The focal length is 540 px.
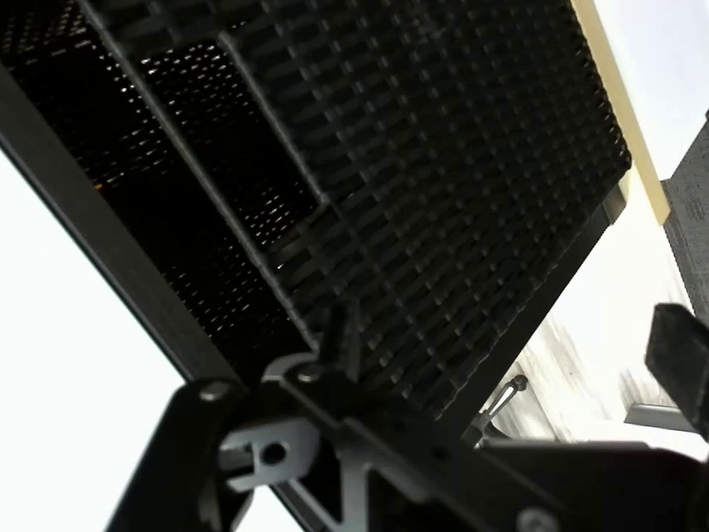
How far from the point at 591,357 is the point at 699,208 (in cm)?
66.0

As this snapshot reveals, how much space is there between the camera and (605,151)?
1.280 feet

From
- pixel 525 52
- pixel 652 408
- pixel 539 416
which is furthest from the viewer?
pixel 539 416

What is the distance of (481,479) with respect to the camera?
0.076 meters

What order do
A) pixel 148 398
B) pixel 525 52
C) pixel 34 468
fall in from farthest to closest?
pixel 525 52
pixel 148 398
pixel 34 468

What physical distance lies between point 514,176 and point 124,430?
9.60 inches

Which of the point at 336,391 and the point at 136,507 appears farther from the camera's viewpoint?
the point at 336,391

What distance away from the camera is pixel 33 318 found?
0.688 ft

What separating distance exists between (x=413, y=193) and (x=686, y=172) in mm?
1264

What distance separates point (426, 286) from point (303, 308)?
0.073 m

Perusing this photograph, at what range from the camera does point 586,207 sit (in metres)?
0.366

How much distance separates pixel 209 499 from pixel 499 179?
0.880ft

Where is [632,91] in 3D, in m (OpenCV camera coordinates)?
(0.248, -0.156, 0.463)

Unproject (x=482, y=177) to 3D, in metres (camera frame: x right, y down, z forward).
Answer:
(0.074, -0.051, 0.305)

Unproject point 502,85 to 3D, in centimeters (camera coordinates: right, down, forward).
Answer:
(9.1, -11.1, 32.5)

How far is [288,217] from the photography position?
0.784 feet

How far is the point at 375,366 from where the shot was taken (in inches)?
9.72

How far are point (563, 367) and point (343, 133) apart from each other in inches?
71.46

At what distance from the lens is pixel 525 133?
0.334 m

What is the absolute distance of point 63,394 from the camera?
0.214 m

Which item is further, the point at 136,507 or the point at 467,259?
the point at 467,259

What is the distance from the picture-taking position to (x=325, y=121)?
0.803 ft

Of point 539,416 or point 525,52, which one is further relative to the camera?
point 539,416
